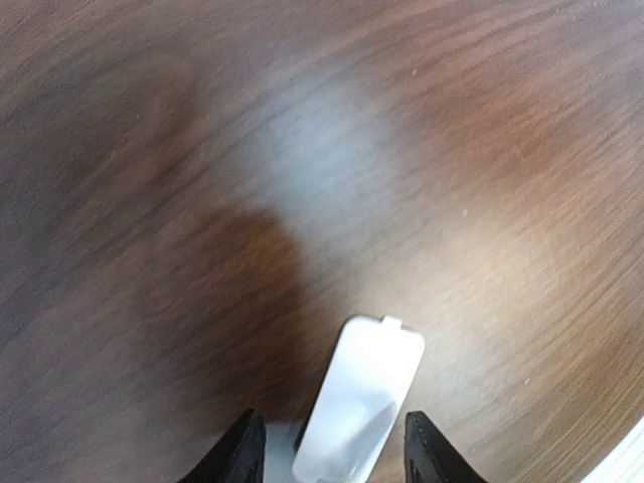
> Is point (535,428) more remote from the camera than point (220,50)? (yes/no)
Yes
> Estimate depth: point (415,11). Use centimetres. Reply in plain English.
Along the camera's viewing axis, point (415,11) is 9.4 centimetres out.
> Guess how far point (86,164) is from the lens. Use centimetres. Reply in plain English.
In this image, the depth of point (86,164) is roughly 8.5 centimetres.
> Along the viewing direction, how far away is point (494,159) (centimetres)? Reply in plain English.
The depth at point (494,159) is 10.2 centimetres.
